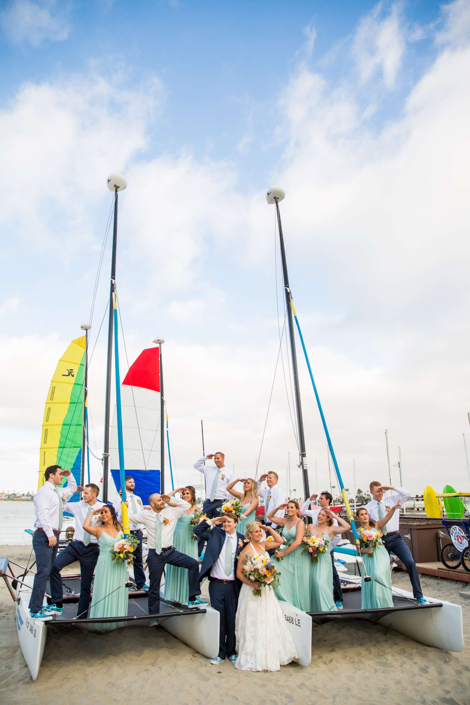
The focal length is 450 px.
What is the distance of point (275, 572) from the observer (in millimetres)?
5473

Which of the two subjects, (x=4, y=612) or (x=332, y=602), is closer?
(x=332, y=602)

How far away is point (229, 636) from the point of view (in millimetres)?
5629

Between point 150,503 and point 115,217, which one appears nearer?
point 150,503

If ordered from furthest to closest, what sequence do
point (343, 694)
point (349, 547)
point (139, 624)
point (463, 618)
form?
point (349, 547) → point (463, 618) → point (139, 624) → point (343, 694)

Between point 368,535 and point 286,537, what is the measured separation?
1.14 meters

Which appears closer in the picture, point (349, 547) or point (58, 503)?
point (58, 503)

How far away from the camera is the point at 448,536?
1152 cm

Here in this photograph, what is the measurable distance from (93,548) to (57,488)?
1072 mm

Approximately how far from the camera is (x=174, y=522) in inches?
251

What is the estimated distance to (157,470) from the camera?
59.1 ft

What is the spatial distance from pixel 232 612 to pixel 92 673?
68.8 inches

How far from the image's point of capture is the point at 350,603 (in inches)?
273

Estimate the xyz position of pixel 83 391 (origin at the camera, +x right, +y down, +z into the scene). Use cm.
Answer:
(-584, 149, 1742)

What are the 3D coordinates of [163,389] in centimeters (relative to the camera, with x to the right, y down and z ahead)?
(-301, 157, 1891)

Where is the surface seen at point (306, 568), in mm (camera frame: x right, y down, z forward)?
(999, 3024, 6328)

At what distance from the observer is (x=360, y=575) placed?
9453mm

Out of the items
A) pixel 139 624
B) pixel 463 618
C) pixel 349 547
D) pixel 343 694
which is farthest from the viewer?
pixel 349 547

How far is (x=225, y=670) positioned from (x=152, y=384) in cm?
1433

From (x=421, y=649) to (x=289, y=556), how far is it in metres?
2.03

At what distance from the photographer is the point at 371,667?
5.51 metres

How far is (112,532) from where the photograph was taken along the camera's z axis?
5863mm

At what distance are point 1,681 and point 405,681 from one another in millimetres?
4564
